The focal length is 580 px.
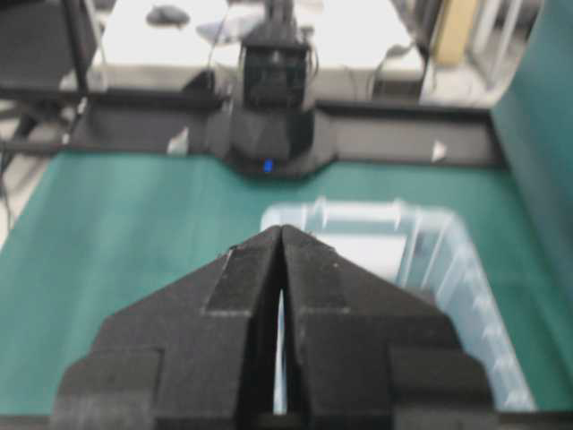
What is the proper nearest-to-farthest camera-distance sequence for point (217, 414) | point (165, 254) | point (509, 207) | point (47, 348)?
point (217, 414) < point (47, 348) < point (165, 254) < point (509, 207)

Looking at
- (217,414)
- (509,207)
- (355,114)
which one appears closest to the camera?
(217,414)

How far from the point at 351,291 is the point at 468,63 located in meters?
2.902

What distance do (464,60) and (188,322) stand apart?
293.3 cm

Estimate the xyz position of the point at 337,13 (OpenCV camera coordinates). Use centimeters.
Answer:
(12.1, -46.9, 130.7)

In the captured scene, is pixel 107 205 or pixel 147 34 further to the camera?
pixel 147 34

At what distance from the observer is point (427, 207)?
0.803m

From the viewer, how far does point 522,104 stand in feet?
2.828

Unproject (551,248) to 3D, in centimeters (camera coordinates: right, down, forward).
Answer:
(33.6, 3.2, 73.0)

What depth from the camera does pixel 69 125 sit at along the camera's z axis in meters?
0.917

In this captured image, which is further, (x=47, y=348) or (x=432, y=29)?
(x=432, y=29)

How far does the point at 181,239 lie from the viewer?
72.6 centimetres

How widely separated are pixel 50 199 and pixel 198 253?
0.223m

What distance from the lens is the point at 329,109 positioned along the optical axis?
0.956 m

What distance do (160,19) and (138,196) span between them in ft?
1.933

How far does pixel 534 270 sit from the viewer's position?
0.723 meters

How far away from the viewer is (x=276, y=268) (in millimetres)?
141

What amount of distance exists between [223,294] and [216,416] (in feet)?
0.093

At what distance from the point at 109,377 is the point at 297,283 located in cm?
4.2

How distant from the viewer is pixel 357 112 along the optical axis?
0.957 meters

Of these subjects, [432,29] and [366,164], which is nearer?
[366,164]

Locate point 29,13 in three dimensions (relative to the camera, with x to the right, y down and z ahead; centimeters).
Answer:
(-73.8, -60.8, 169.2)

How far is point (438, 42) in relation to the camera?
8.653ft
